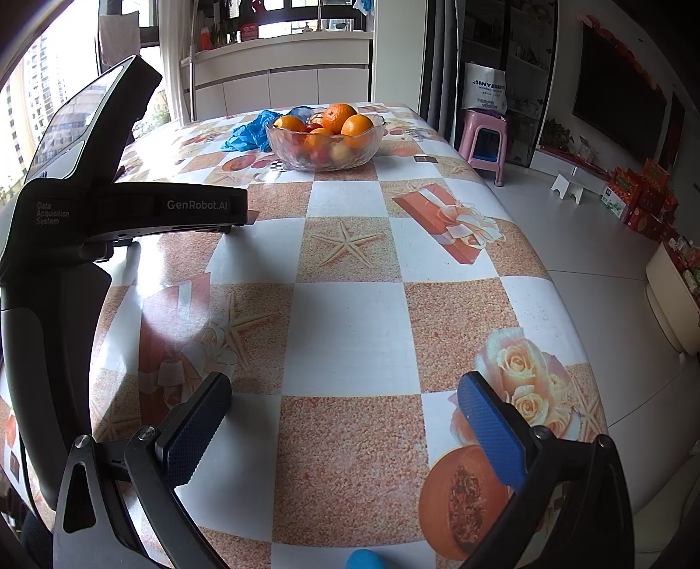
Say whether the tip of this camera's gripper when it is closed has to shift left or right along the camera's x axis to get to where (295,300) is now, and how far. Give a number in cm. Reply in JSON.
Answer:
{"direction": "left", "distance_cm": 2.7}

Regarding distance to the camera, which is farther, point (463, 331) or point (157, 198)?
point (463, 331)

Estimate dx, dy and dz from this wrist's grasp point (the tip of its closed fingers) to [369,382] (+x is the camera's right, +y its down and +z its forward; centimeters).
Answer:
(1.0, 0.1, -1.3)

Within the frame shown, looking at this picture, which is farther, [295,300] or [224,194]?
[295,300]

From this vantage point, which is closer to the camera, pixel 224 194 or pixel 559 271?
pixel 224 194

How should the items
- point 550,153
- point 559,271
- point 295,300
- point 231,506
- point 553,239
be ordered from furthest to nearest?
point 550,153 → point 553,239 → point 559,271 → point 295,300 → point 231,506

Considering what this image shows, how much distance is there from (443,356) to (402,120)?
1.442 ft

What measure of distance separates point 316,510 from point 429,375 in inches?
3.04

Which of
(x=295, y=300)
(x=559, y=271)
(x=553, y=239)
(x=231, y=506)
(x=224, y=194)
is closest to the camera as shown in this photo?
(x=231, y=506)

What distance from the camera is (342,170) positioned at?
0.26 m

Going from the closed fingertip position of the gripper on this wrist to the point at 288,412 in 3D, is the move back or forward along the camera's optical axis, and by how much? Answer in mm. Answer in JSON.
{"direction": "back", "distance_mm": 22}

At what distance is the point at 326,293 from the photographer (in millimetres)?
149

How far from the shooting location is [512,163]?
5.448 ft

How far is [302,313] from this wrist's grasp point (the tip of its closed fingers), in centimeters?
3.8

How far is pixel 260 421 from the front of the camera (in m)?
0.10

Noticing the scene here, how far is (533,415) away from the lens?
0.10 meters

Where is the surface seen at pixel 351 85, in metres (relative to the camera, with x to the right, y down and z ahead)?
(0.046, -1.221, 1.181)

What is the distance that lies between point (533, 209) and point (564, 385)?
70.03 inches

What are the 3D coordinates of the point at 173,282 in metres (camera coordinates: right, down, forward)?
(-0.115, -0.011, 0.155)

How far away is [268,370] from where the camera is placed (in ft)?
0.39

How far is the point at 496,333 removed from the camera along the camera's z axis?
0.13m

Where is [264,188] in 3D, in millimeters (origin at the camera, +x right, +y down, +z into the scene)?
(-75, -104, 230)

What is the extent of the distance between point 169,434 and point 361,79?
5.552 feet

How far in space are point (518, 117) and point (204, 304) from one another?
2.31 meters

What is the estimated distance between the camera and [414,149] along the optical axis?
28.9 cm

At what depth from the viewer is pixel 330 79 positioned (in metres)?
1.15

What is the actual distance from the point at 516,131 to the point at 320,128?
2.11 metres
